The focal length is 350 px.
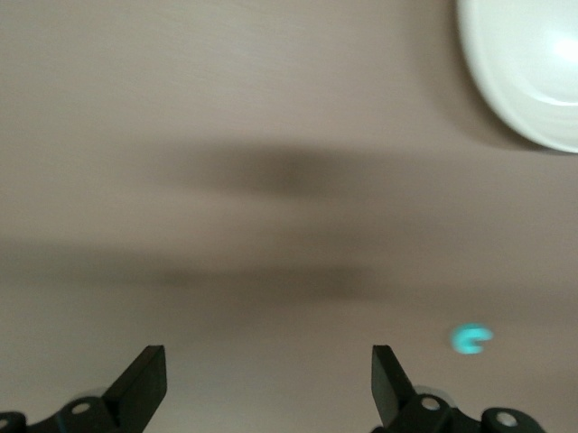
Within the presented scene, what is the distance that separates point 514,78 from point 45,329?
0.371m

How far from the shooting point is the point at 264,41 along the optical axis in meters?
0.210

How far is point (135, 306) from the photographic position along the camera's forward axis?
0.259 meters

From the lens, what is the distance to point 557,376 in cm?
31.1

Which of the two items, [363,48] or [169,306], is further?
[169,306]

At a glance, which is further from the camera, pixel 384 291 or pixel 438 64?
pixel 384 291

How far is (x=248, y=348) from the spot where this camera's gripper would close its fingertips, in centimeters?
12.3

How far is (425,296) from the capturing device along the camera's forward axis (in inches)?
10.82

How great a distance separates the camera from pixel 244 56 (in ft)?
0.696

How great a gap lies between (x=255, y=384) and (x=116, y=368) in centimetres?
11.1

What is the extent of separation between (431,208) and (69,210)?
9.86 inches

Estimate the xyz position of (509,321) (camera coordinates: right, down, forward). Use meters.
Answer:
(0.181, 0.084, 0.289)

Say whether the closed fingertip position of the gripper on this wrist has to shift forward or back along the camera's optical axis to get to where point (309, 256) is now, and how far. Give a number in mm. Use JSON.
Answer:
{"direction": "forward", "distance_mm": 93}

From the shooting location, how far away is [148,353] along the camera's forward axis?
0.457ft

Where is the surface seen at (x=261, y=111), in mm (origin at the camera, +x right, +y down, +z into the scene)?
(-19, -70, 223)

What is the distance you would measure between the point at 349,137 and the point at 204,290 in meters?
0.151

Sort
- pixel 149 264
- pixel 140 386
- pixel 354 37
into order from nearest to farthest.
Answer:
pixel 140 386, pixel 354 37, pixel 149 264

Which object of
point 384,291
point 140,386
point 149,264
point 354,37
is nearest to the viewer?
point 140,386

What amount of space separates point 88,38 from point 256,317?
21.5cm

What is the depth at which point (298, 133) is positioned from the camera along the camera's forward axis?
0.751 feet

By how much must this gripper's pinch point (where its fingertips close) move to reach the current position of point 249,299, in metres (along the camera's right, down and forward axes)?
(-0.021, -0.003, 0.100)

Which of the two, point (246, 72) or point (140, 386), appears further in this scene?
point (246, 72)

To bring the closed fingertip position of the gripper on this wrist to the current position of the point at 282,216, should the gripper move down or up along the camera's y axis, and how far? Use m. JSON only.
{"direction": "up", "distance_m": 0.065}

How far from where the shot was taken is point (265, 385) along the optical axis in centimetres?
29.1

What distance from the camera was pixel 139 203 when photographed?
0.236 meters

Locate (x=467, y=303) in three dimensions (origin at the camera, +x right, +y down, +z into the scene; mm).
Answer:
(141, 67, 280)

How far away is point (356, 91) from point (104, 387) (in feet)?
0.969
